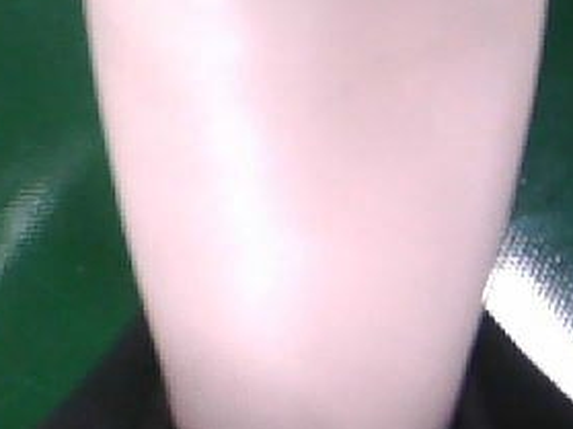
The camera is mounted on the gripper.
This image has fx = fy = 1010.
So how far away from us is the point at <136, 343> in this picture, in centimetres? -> 9.8 cm.
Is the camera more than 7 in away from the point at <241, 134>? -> No.
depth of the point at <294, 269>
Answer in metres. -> 0.083 m.
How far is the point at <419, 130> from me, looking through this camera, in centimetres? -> 8.0 cm.
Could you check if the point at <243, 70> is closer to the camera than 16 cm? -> Yes.
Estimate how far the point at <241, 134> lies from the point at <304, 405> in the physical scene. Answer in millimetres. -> 24 mm.
